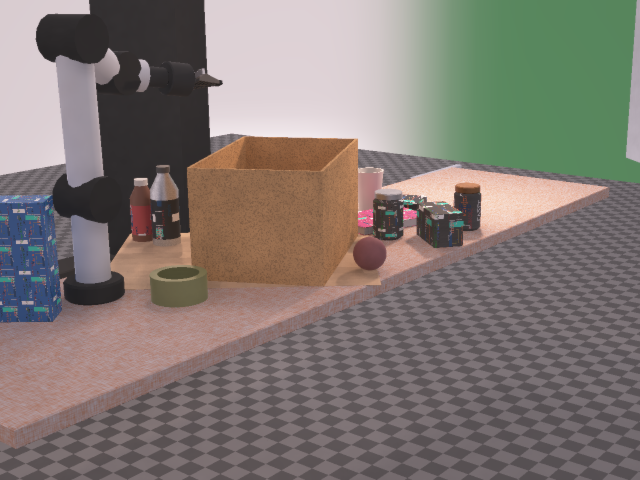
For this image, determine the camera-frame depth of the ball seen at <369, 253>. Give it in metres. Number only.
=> 1.88
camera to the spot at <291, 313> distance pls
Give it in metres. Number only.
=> 1.68
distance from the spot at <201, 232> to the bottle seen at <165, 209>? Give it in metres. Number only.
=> 0.28
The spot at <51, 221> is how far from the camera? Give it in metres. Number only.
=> 1.65
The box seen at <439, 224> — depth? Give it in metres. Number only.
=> 2.06
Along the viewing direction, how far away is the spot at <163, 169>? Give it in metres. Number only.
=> 2.09
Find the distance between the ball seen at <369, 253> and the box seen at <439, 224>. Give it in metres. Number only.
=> 0.25
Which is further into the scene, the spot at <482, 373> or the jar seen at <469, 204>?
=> spot at <482, 373>
